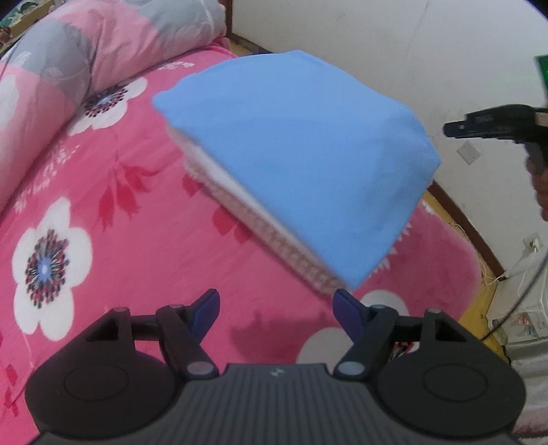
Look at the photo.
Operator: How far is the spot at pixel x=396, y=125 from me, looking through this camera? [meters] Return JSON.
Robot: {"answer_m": 0.247}
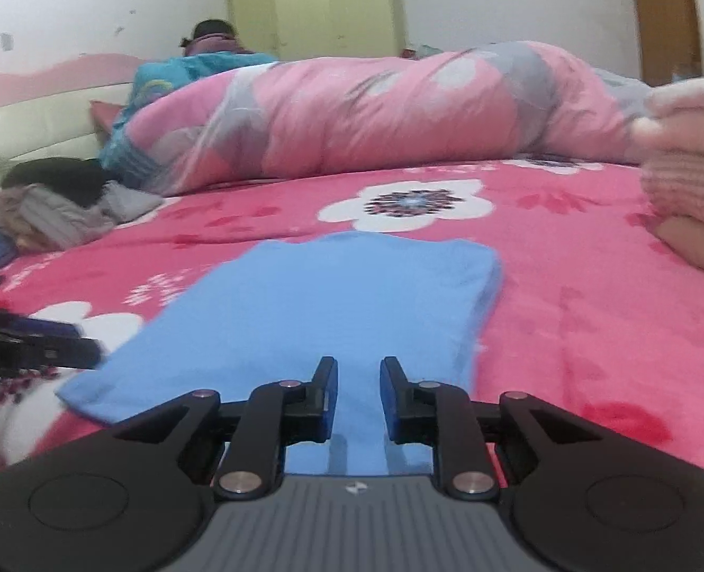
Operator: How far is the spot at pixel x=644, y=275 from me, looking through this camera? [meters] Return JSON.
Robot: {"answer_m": 0.292}
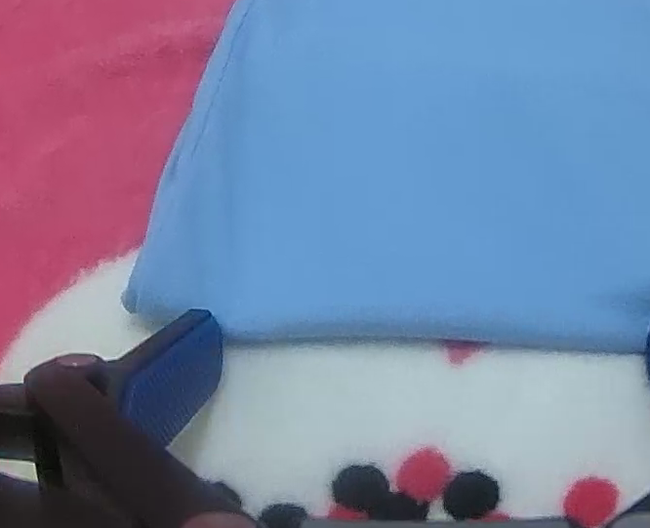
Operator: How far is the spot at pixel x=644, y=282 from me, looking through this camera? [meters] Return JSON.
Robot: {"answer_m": 0.148}
